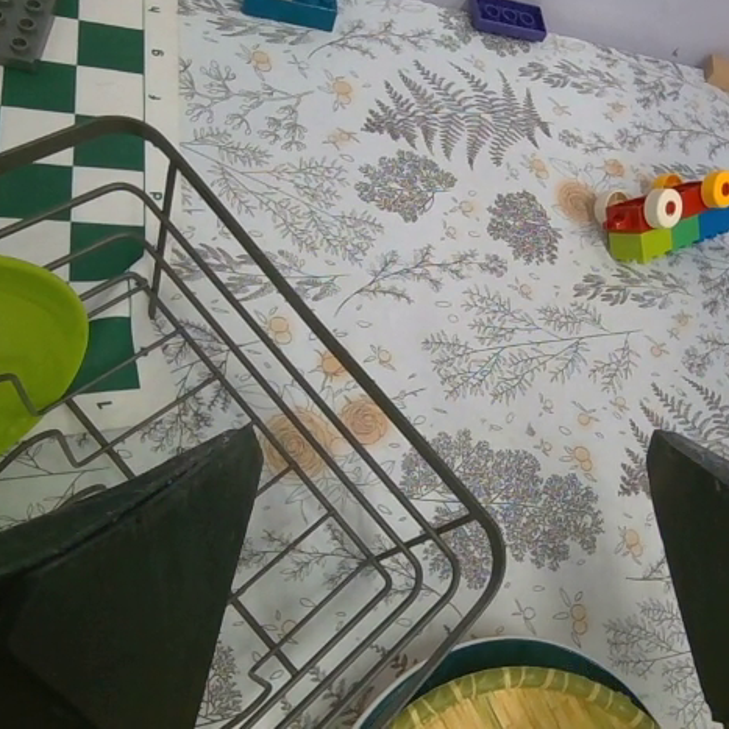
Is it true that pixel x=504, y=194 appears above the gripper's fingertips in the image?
yes

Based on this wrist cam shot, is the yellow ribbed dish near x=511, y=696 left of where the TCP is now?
no

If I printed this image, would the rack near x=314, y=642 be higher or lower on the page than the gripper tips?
lower

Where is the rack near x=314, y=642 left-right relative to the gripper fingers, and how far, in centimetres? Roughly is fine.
left by 7 cm

